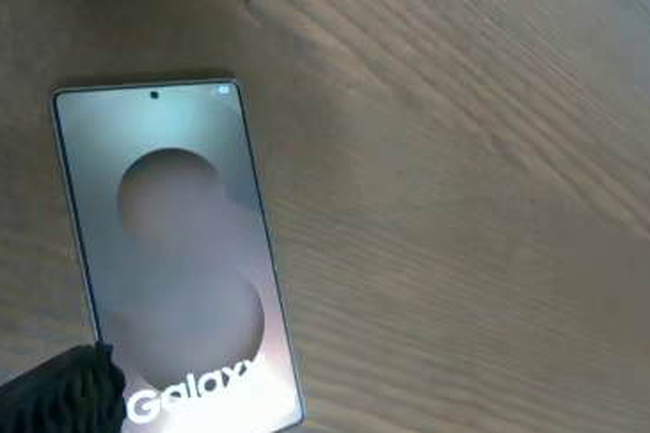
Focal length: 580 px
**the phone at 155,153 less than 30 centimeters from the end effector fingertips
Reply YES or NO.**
YES

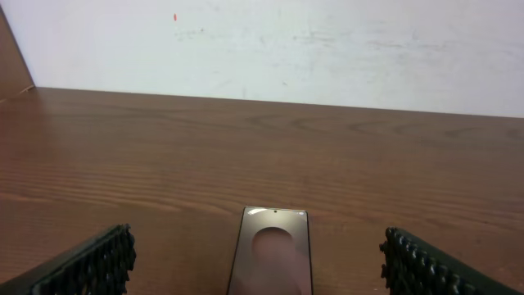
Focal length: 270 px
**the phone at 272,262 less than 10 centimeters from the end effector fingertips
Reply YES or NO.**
NO

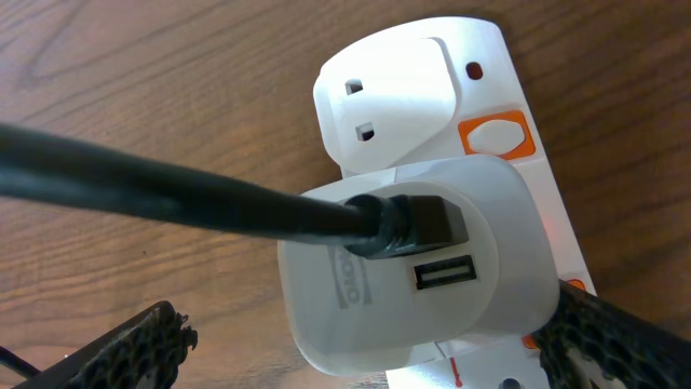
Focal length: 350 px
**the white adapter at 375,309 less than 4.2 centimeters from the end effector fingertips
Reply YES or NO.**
YES

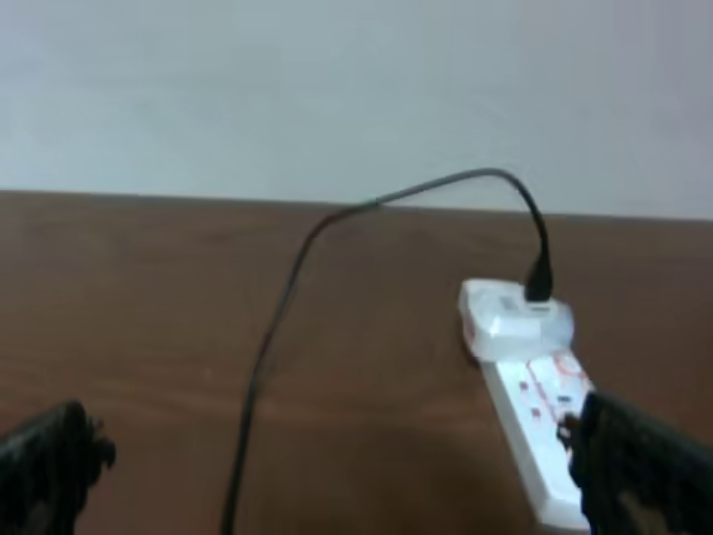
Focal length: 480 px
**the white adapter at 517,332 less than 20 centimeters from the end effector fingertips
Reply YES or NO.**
NO

